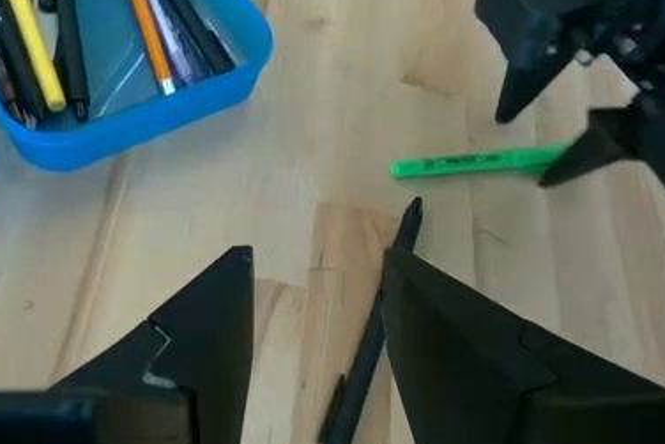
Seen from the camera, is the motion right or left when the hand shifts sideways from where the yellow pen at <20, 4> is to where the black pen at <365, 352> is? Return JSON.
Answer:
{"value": "right"}
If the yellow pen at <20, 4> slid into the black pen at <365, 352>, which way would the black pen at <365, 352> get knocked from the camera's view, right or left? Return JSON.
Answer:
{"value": "right"}
